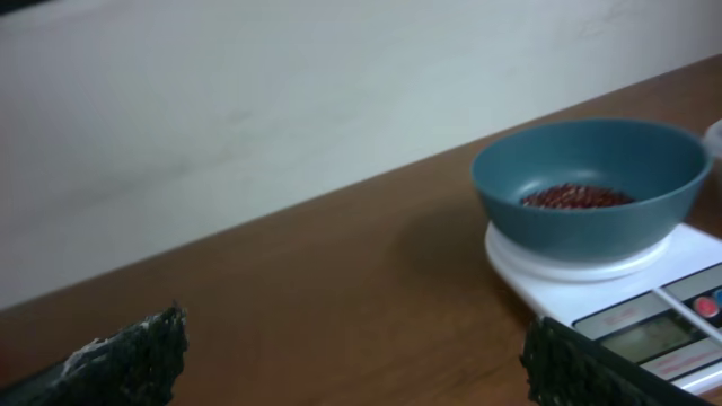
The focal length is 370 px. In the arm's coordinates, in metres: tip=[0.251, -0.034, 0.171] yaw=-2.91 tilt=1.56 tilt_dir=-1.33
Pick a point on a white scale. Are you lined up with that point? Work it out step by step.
White scale: pixel (637, 302)
Spot straight below the gripper: below the picture
Error right in the picture ≈ 0.158 m
Error up in the picture ≈ 0.131 m
Picture right, in the arm's axes = (cos(yaw), sin(yaw)) = (cos(-2.91), sin(-2.91)) = (-0.973, -0.230)
Picture up, in the arm's axes = (-sin(yaw), cos(yaw)) = (0.230, -0.973)
Move = error right × picture right + error up × picture up = 0.158 × (-0.973, -0.230) + 0.131 × (0.230, -0.973) = (-0.124, -0.164) m
Target = tip + move = (0.251, -0.034) + (-0.124, -0.164) = (0.127, -0.198) m
Distance to move = √((-0.124)² + (-0.164)²) = 0.206 m
Lined up (within 0.02 m)? 0.206 ≥ 0.02, so no
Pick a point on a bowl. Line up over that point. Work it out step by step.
Bowl: pixel (643, 158)
Spot straight below the gripper: below the picture
Error right in the picture ≈ 0.229 m
Error up in the picture ≈ 0.239 m
Picture right, in the arm's axes = (cos(yaw), sin(yaw)) = (cos(-2.91), sin(-2.91)) = (-0.973, -0.230)
Picture up, in the arm's axes = (-sin(yaw), cos(yaw)) = (0.230, -0.973)
Move = error right × picture right + error up × picture up = 0.229 × (-0.973, -0.230) + 0.239 × (0.230, -0.973) = (-0.168, -0.285) m
Target = tip + move = (0.251, -0.034) + (-0.168, -0.285) = (0.083, -0.319) m
Distance to move = √((-0.168)² + (-0.285)²) = 0.331 m
Lined up before moving (within 0.02 m)? 0.331 ≥ 0.02, so no
